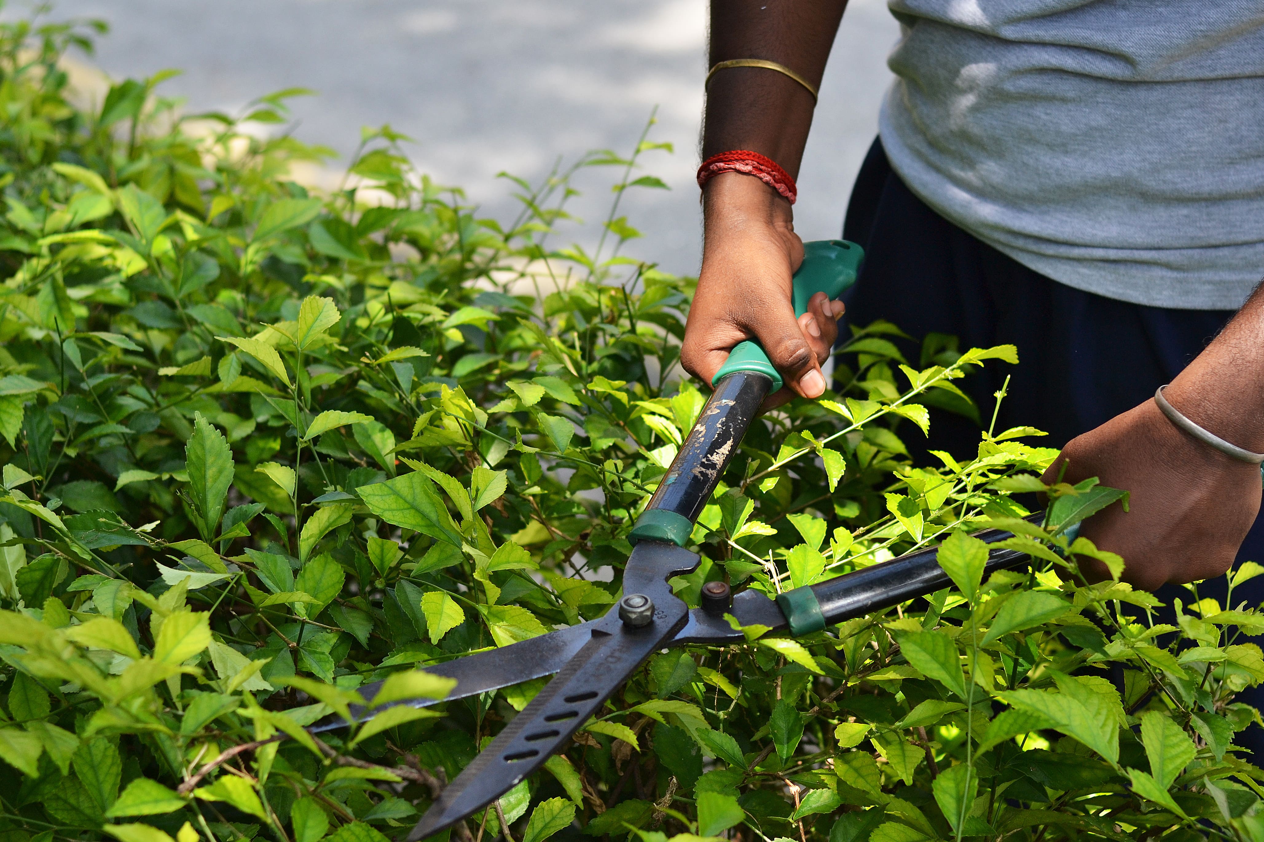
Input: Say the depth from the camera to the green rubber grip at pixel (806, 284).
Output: 0.843 meters
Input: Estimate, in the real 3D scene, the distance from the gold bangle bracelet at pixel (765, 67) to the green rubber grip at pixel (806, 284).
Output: 0.144 meters
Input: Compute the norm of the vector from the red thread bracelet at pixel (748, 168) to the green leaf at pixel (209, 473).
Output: 0.390 meters
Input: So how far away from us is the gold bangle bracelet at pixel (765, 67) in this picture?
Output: 0.863 meters
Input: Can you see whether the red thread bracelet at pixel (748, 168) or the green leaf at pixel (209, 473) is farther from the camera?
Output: the red thread bracelet
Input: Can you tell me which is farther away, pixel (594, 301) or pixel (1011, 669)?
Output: pixel (594, 301)
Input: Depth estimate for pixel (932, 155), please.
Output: 0.899 meters
